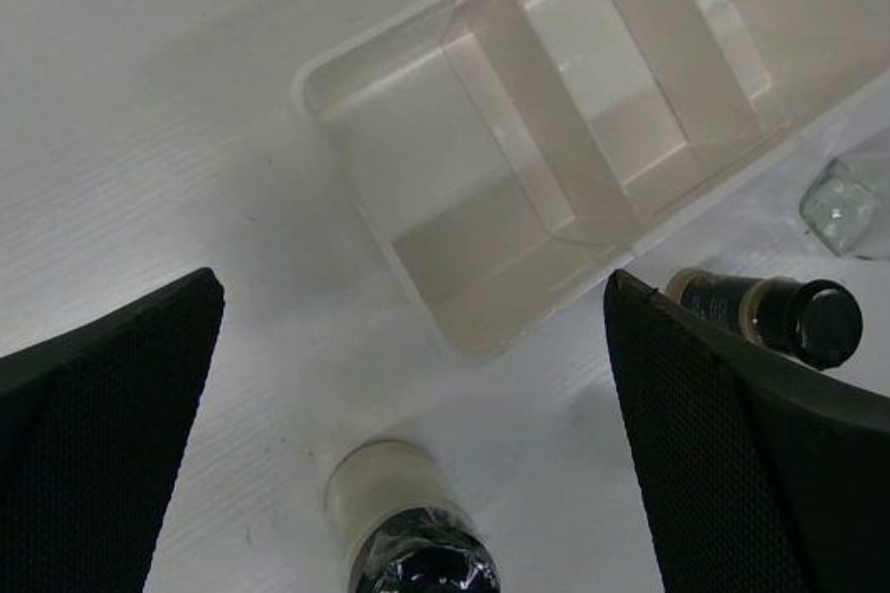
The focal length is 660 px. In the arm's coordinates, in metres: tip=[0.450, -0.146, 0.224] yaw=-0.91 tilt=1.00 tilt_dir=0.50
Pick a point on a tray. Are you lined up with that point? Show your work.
Tray: pixel (403, 234)
Spot straight below the gripper: (332, 273)
Error right in the picture: about 0.037 m
Error up in the picture: about 0.020 m
Picture right, in the arm's axes = (cos(yaw), sin(yaw)) = (cos(-0.91), sin(-0.91)) = (0.614, -0.790)
Picture up, in the arm's axes = (-sin(yaw), cos(yaw)) = (0.790, 0.614)
Move = error right * picture right + error up * picture up = 0.037 * (0.614, -0.790) + 0.020 * (0.790, 0.614) = (0.039, -0.017) m
Target = tip + move = (0.450, -0.146) + (0.039, -0.017) = (0.489, -0.163) m
Distance to move = sqrt(0.039^2 + (-0.017)^2) = 0.043 m
Lined up (within 0.02 m)? 0.043 >= 0.02, so no
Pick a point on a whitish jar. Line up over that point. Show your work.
Whitish jar: pixel (403, 536)
Spot straight below the gripper: (332, 273)
Error right in the picture: about 0.022 m
Error up in the picture: about -0.101 m
Picture right, in the arm's axes = (cos(yaw), sin(yaw)) = (cos(-0.91), sin(-0.91)) = (0.614, -0.790)
Picture up, in the arm's axes = (-sin(yaw), cos(yaw)) = (0.790, 0.614)
Move = error right * picture right + error up * picture up = 0.022 * (0.614, -0.790) + (-0.101) * (0.790, 0.614) = (-0.066, -0.079) m
Target = tip + move = (0.450, -0.146) + (-0.066, -0.079) = (0.384, -0.225) m
Distance to move = sqrt((-0.066)^2 + (-0.079)^2) = 0.103 m
Lined up before the move (within 0.02 m)? 0.103 >= 0.02, so no
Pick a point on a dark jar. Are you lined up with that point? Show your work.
Dark jar: pixel (771, 309)
Spot straight below the gripper: (332, 273)
Error right in the picture: about 0.201 m
Error up in the picture: about -0.017 m
Picture right, in the arm's axes = (cos(yaw), sin(yaw)) = (cos(-0.91), sin(-0.91)) = (0.614, -0.790)
Picture up, in the arm's axes = (-sin(yaw), cos(yaw)) = (0.790, 0.614)
Move = error right * picture right + error up * picture up = 0.201 * (0.614, -0.790) + (-0.017) * (0.790, 0.614) = (0.110, -0.169) m
Target = tip + move = (0.450, -0.146) + (0.110, -0.169) = (0.560, -0.315) m
Distance to move = sqrt(0.110^2 + (-0.169)^2) = 0.202 m
Lined up (within 0.02 m)? 0.202 >= 0.02, so no
